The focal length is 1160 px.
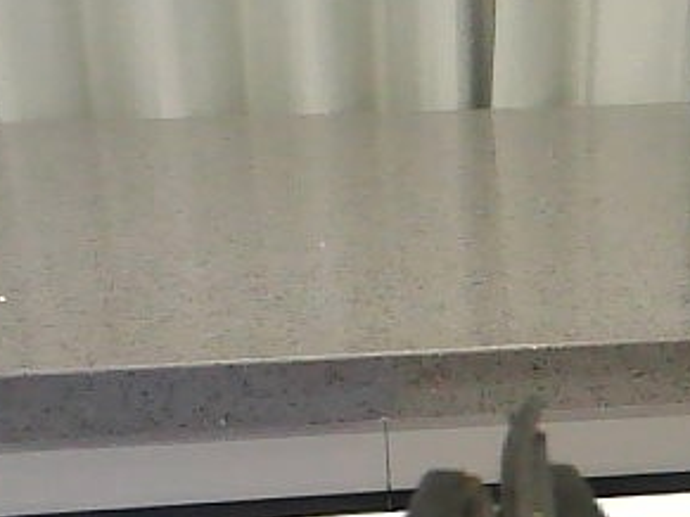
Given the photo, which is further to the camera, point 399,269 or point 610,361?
point 399,269

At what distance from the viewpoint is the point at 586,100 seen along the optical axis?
48.16 inches

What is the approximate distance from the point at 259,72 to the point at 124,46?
0.137 metres

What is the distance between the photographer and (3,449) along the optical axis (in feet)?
2.098

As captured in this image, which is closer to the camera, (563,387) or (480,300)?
(563,387)

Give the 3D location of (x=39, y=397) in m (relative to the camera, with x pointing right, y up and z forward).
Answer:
(-0.156, -0.072, 0.627)

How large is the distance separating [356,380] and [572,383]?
0.116m

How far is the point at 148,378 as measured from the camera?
62.2cm

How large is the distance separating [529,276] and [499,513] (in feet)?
2.012

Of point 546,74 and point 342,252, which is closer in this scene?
point 342,252

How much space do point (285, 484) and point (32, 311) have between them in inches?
7.43

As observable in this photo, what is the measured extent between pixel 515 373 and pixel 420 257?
172 mm

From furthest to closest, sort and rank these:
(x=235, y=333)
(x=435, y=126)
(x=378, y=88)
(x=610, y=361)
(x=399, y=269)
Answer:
(x=378, y=88)
(x=435, y=126)
(x=399, y=269)
(x=235, y=333)
(x=610, y=361)

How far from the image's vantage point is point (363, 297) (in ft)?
2.304

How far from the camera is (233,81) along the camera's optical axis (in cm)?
125.5

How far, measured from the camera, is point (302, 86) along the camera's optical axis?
4.028ft

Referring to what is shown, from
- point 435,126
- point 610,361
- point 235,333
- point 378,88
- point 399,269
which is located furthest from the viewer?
point 378,88

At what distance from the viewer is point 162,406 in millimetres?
628

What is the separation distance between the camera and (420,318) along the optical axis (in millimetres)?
662

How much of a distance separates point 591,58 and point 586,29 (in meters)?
0.030

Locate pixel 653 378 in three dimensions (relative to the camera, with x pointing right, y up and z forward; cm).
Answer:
(16.6, -6.5, 61.2)

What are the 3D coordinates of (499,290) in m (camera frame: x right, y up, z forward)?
(0.093, -0.019, 0.700)

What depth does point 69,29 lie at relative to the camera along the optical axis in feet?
4.062
